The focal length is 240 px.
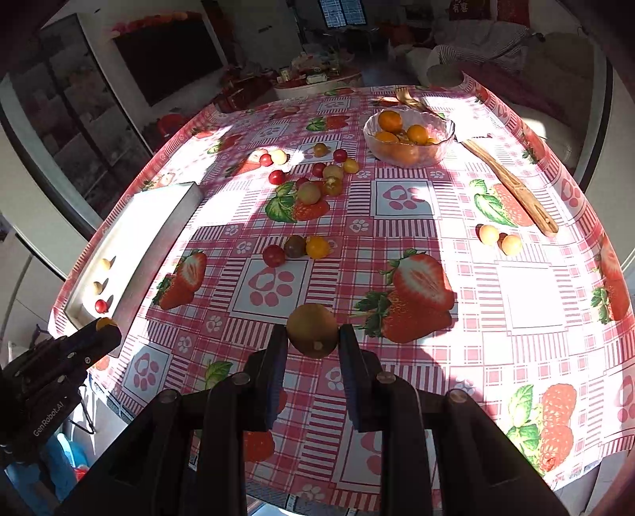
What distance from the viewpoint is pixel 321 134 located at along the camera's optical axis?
0.386 m

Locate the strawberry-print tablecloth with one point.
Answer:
(524, 298)

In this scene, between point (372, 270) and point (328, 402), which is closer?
point (328, 402)

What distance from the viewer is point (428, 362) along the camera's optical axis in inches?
6.03

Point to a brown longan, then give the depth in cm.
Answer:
[312, 329], 10.6 cm

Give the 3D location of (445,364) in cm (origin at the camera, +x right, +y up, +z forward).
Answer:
(9.7, -6.8, 14.9)

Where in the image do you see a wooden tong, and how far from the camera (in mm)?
[512, 184], 210 mm

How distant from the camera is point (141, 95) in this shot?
4.977 ft

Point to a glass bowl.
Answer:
(444, 148)

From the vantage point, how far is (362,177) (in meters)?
0.285

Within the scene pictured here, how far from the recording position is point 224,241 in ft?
0.923

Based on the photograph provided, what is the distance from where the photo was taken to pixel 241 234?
0.280 m

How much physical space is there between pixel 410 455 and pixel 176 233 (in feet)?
1.196

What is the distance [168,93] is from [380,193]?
118.59 inches

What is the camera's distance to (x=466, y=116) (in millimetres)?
263

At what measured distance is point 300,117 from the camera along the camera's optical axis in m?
0.466

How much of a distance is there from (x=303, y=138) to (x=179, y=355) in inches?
15.35

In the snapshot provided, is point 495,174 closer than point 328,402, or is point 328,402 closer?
point 328,402

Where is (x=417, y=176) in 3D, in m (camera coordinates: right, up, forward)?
(0.132, 0.118, 0.266)

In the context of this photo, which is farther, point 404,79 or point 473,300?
point 404,79

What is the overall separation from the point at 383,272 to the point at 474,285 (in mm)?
83
